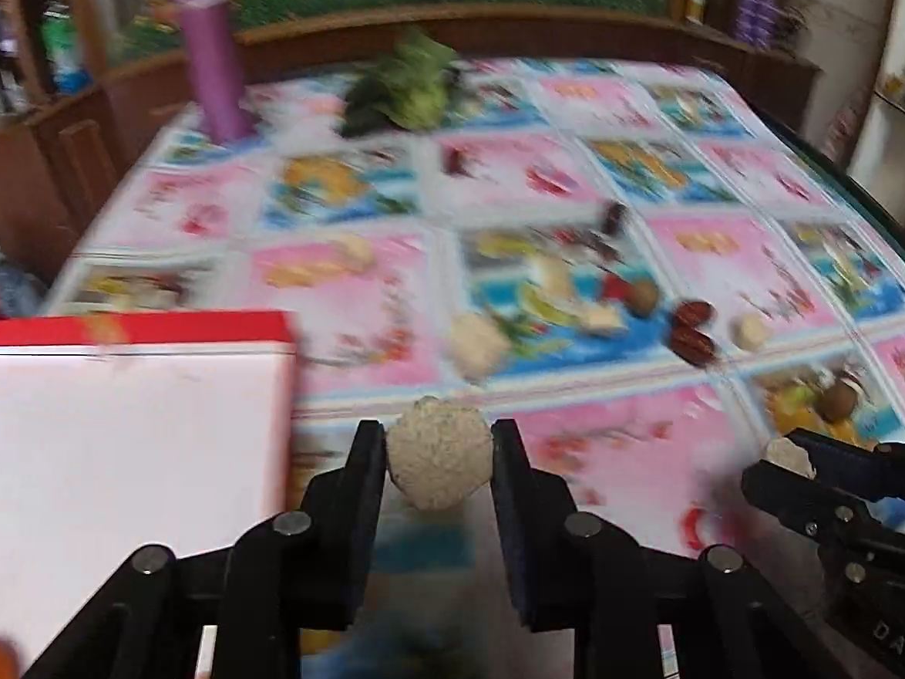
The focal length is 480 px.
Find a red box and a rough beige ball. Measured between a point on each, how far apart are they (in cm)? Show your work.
Red box: pixel (129, 331), depth ≈ 22.9 cm
Rough beige ball: pixel (439, 464), depth ≈ 11.2 cm
Gap across the image ≈ 17.5 cm
Depth gap = 22.9 - 11.2 = 11.7 cm
Distance = √(gap across the image² + depth gap²) = √(17.5² + 11.7²) = 21.1 cm
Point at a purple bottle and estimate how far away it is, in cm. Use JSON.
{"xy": [210, 47], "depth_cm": 38.8}
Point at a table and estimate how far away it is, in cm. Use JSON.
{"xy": [708, 248], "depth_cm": 30.7}
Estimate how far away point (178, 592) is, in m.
0.06
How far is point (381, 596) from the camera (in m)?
0.16
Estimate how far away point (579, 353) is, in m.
0.24
